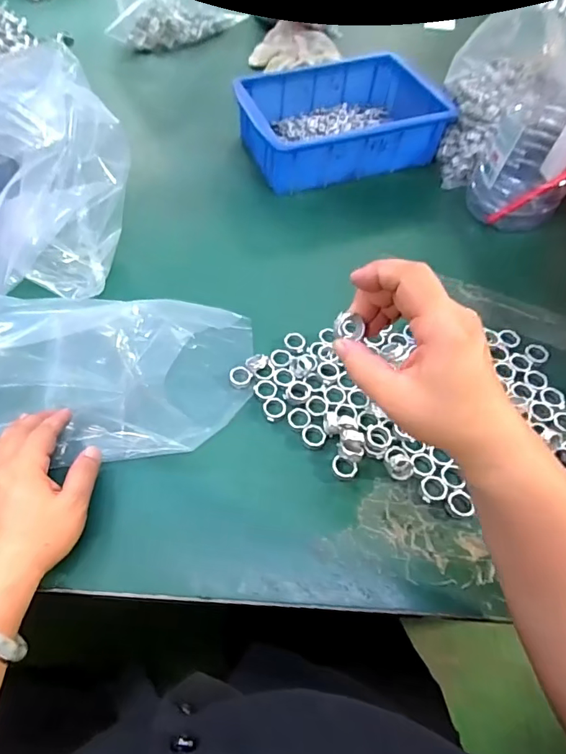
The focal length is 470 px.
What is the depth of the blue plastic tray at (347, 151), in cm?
62.2
